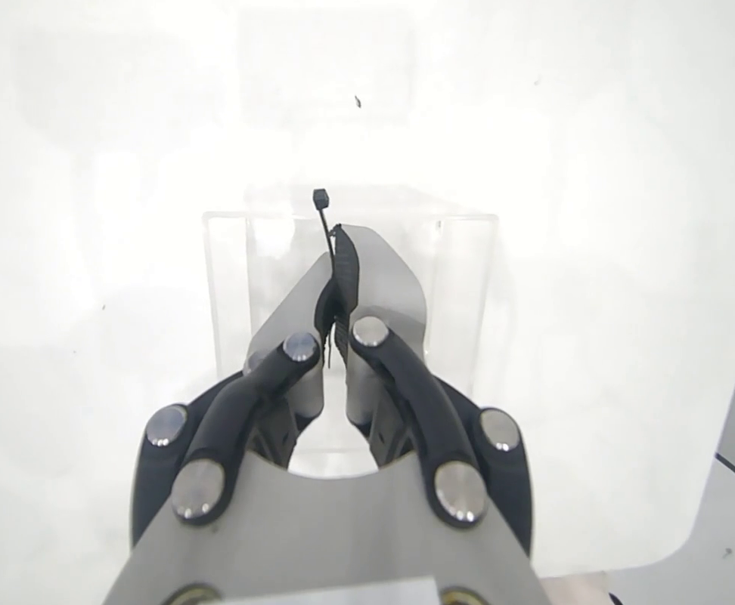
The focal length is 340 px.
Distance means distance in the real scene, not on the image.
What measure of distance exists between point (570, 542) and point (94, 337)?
299 millimetres

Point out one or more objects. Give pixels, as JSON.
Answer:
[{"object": "clear box", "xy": [226, 298]}]

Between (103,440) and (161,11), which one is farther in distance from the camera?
(103,440)

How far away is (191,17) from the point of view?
106 millimetres

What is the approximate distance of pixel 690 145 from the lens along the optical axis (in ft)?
0.46

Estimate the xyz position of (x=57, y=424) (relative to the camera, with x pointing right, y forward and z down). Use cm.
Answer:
(-15.6, 17.8, 5.9)

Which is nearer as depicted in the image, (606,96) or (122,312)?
(606,96)

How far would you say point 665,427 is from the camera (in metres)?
0.21

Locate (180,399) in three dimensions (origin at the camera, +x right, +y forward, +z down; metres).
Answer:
(-0.095, 0.177, 0.047)

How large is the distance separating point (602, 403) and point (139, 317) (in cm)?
24.1

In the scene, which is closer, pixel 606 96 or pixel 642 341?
pixel 606 96

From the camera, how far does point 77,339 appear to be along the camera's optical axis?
15.9 centimetres

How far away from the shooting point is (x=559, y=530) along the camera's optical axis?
237mm

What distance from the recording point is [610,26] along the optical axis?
4.62 inches

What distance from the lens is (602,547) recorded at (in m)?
0.25

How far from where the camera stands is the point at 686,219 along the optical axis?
154 mm

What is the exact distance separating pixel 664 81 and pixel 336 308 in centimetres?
16.1

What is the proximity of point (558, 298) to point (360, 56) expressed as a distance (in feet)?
0.47
